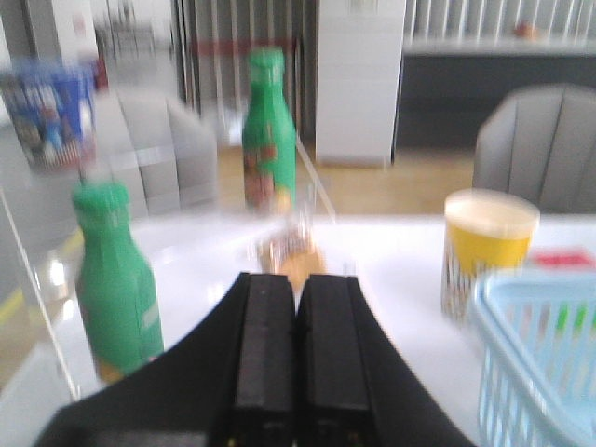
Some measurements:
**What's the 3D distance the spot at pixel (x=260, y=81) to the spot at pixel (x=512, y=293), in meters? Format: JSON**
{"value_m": 0.351}

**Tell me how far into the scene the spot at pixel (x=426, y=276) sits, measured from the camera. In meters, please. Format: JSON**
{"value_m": 0.802}

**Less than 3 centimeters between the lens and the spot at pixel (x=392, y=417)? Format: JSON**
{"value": false}

